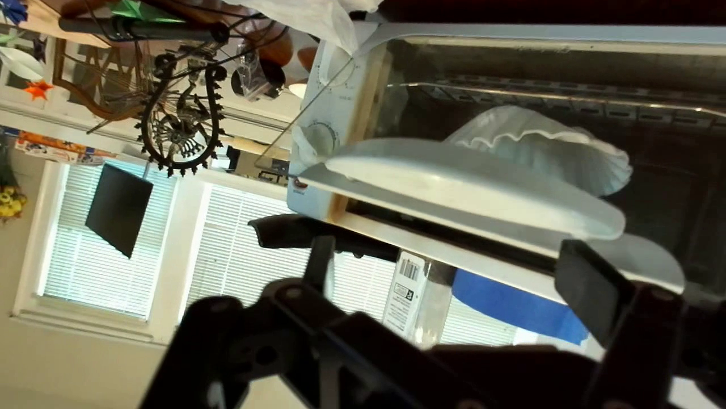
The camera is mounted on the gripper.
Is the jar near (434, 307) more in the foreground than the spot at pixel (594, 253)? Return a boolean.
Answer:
false
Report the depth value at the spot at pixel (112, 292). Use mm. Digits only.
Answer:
2307
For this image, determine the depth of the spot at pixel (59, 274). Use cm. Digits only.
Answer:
228.9
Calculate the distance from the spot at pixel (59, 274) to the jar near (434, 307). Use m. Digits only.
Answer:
2.604
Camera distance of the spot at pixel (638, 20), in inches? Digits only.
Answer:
11.5
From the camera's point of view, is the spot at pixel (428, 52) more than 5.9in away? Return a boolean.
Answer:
true
